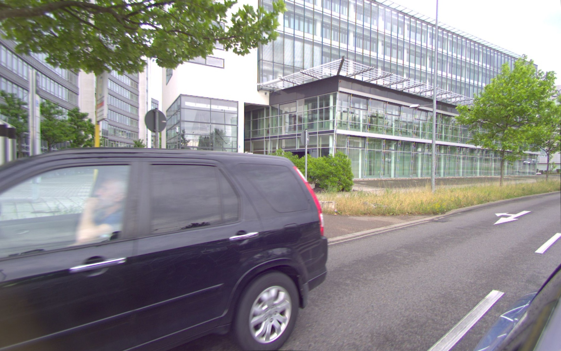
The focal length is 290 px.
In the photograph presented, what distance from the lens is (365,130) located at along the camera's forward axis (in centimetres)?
2833

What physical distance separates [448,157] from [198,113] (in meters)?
30.6

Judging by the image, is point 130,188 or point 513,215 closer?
point 130,188

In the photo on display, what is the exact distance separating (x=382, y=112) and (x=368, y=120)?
2.02 meters

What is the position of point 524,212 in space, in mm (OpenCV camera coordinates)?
(9505, 1501, 11121)

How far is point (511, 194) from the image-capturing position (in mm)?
17217

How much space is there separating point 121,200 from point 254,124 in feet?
118

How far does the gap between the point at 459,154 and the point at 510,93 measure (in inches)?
797

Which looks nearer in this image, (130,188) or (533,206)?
(130,188)

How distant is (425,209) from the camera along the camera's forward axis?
36.3 feet

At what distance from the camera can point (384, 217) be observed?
9672 millimetres

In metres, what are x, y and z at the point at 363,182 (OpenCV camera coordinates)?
(7.37, 0.81, 24.64)

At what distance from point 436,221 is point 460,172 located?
37.1 metres

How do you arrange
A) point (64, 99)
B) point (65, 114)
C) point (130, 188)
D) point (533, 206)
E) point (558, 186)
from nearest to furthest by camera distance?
1. point (130, 188)
2. point (533, 206)
3. point (558, 186)
4. point (65, 114)
5. point (64, 99)

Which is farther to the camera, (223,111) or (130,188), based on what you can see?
(223,111)

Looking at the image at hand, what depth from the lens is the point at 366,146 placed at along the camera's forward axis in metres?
27.8

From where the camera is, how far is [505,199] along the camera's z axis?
15.7 metres

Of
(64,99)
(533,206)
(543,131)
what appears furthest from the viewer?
(64,99)

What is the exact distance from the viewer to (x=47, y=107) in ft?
106

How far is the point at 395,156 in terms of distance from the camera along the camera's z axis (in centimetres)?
3120

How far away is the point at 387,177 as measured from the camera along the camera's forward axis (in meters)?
29.9

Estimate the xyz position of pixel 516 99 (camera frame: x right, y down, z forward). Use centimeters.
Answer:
(1662, -488, 2012)

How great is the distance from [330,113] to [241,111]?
933 cm
